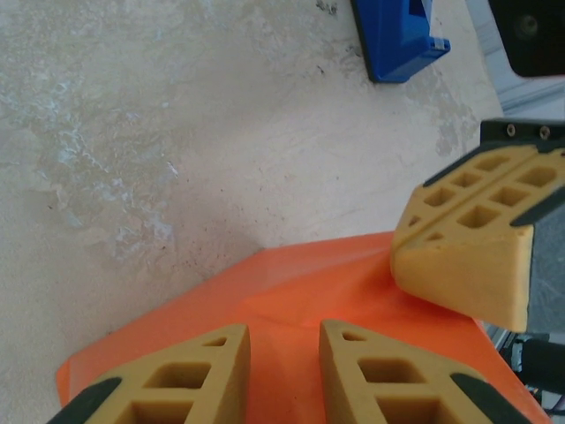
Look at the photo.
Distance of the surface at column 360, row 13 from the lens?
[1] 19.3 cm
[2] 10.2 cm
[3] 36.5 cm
3
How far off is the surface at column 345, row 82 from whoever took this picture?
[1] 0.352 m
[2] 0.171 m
1
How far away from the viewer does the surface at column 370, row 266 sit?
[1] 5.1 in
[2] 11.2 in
1
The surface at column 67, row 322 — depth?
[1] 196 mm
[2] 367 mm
1
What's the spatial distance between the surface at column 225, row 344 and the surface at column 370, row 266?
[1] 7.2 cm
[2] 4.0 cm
1
